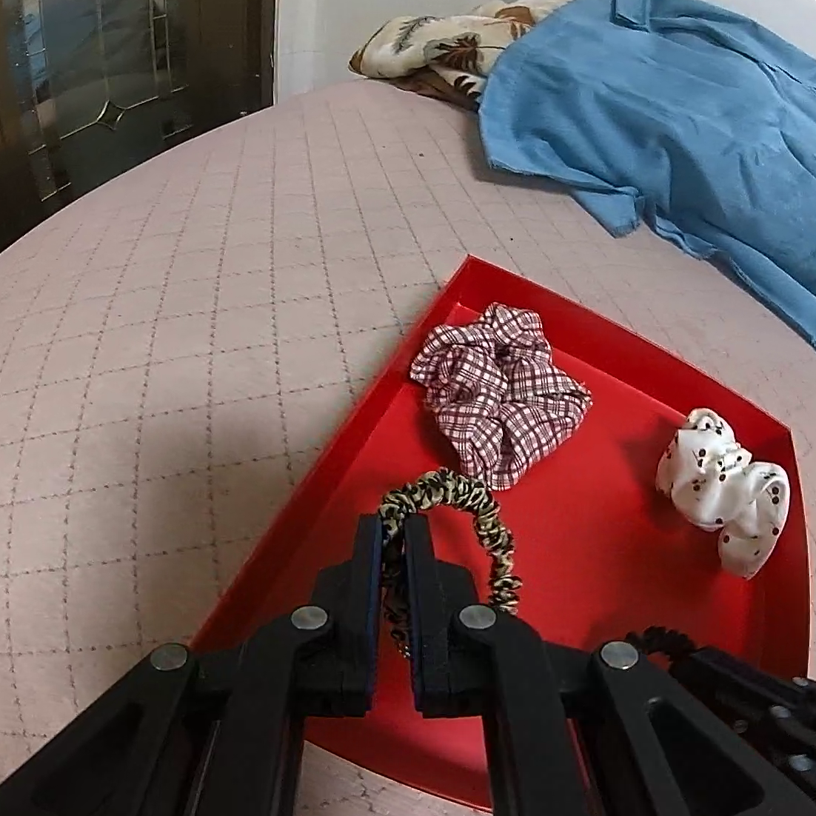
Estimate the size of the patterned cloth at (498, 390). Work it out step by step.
Physical size ≈ 7.0 cm
Opposite edges: (456, 326), (542, 457)
Apparent size = √((542 - 456)² + (457 - 326)²) = 157 px
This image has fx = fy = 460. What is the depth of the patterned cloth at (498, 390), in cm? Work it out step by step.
Depth = focal length · physical size / apparent size = 460 · 7.0 / 157 = 20.5 cm
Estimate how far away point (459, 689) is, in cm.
6.6
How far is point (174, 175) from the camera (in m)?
0.367
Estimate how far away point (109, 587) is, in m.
0.143
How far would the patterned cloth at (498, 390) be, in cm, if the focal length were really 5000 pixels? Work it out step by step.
Depth = focal length · physical size / apparent size = 5000 · 7.0 / 157 = 222.9 cm
